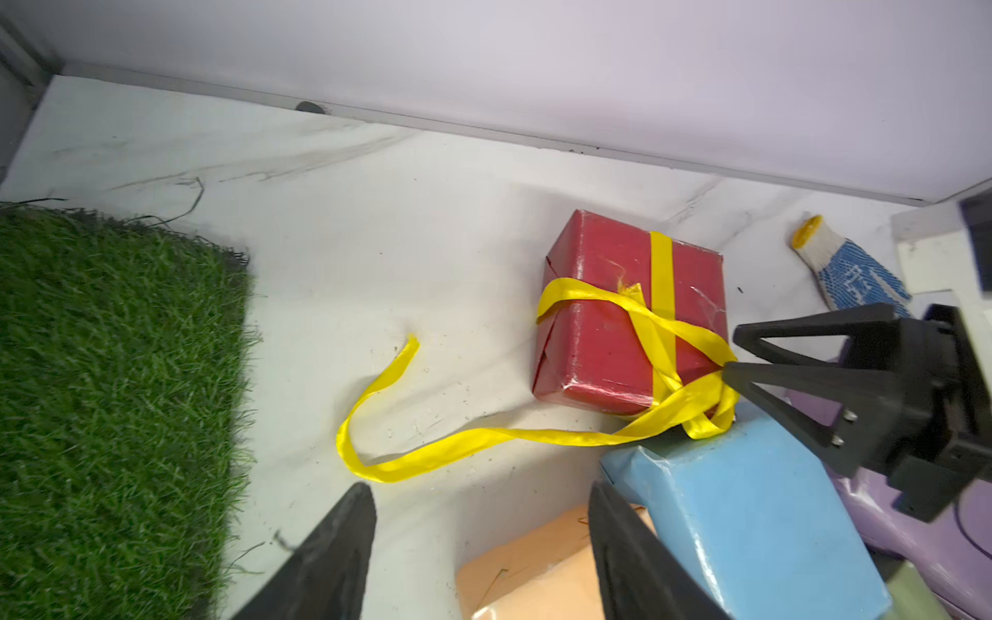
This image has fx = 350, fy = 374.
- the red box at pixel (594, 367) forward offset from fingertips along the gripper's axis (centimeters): 13.2
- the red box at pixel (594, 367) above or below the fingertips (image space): above
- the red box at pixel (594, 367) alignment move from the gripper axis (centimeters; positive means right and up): +7.2, -5.4
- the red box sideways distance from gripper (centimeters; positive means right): +7.2
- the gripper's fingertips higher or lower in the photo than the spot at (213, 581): higher
